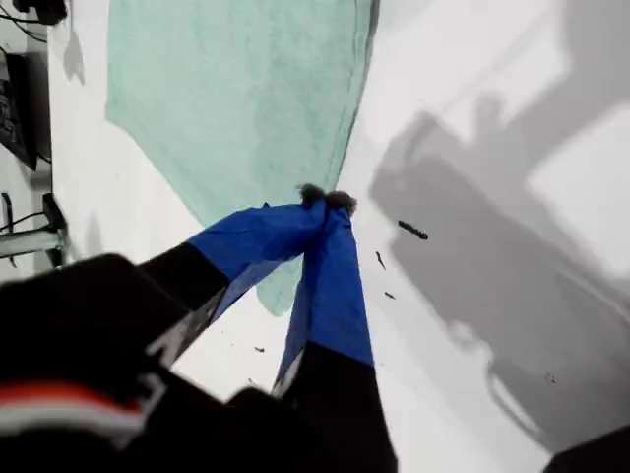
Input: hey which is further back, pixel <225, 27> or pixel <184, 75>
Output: pixel <184, 75>
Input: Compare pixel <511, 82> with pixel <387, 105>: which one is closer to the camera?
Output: pixel <511, 82>
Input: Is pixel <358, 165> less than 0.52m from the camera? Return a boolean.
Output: true
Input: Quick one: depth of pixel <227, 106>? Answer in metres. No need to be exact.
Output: 0.30
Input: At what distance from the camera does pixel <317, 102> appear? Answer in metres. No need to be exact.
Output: 0.24
